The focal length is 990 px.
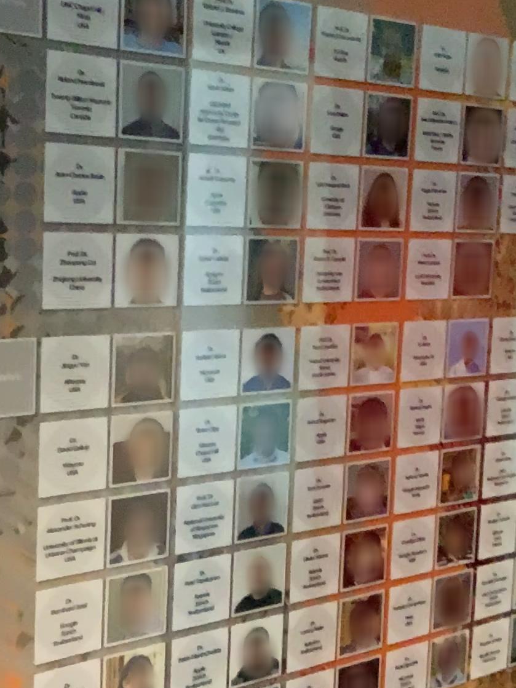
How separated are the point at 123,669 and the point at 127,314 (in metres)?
0.36

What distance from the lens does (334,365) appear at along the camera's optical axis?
1.10 meters

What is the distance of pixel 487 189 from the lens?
1216 mm

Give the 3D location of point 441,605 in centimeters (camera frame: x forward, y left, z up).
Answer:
(126, -23, -33)

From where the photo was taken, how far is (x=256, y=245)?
1020mm

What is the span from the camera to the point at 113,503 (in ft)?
3.14

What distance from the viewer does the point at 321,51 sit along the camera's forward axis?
3.40ft

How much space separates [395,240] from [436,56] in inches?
8.5

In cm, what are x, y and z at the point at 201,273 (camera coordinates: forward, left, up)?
(98, 6, 7)

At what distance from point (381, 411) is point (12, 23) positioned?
60 centimetres

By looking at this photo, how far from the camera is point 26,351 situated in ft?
2.90

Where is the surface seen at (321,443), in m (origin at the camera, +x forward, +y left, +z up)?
(1.11, -0.07, -0.11)

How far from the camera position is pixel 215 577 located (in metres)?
1.04

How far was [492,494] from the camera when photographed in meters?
1.30

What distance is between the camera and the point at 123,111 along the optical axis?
0.91 m

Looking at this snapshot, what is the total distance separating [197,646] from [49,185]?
503mm

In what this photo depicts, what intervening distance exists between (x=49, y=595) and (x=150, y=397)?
0.21 metres
